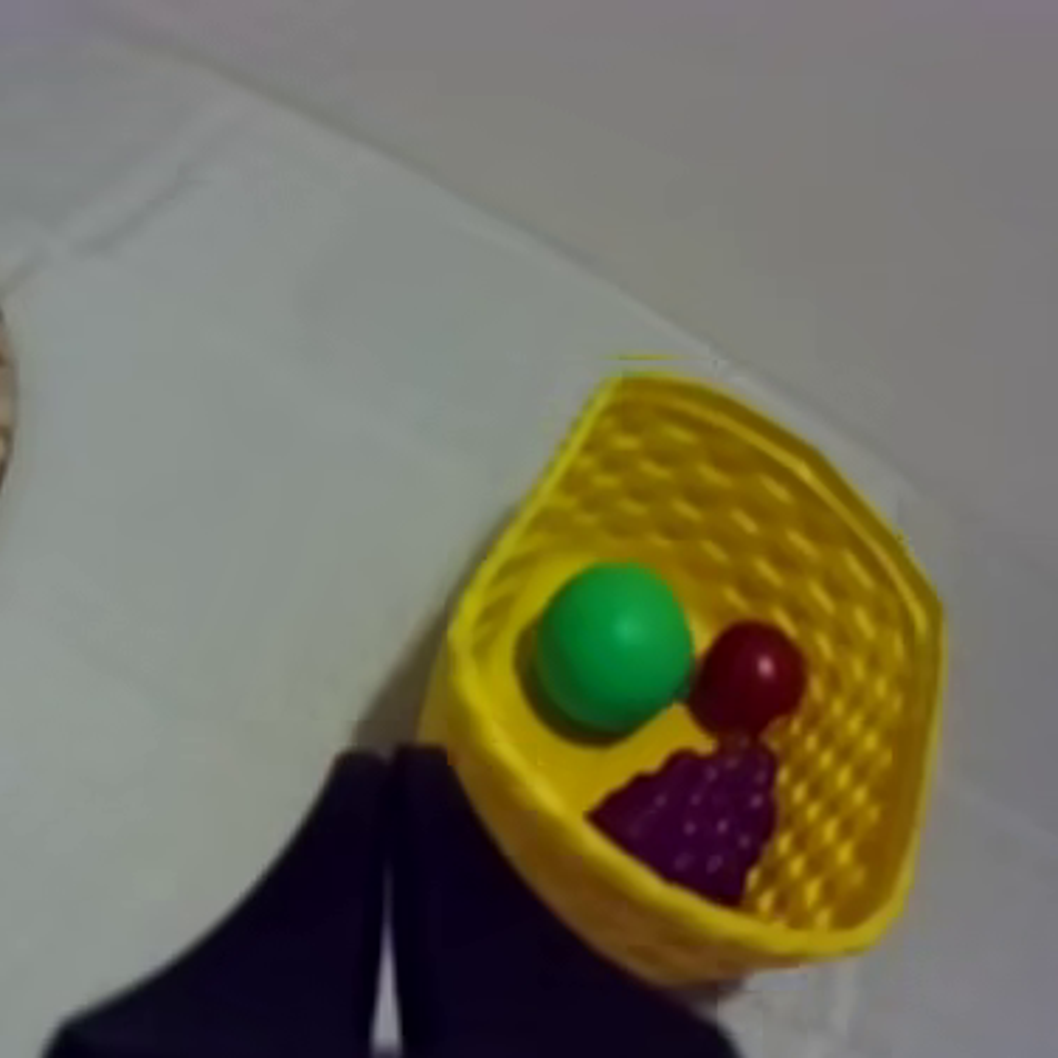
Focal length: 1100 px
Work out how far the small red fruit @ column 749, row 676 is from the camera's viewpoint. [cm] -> 44.1
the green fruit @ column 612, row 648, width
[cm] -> 6.3
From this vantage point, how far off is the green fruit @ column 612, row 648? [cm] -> 41.3
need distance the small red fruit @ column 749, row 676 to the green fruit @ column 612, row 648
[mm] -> 72
